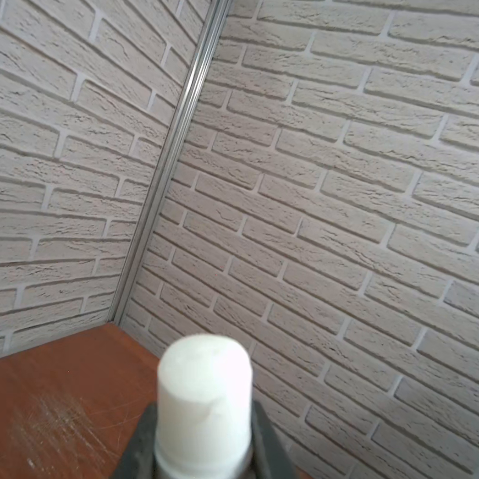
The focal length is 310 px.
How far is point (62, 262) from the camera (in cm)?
64.4
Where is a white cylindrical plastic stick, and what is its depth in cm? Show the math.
Location: (204, 370)
Edge pixels: (157, 418), (250, 419)
Size in the image = √((250 - 157)² + (419 - 418)²) = 93 px
Actual size ≈ 2.2 cm
Distance = focal length × actual size / size in the image = 310 × 2.2 / 93 = 7.3 cm
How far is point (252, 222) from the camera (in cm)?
68.6
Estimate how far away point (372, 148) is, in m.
0.573
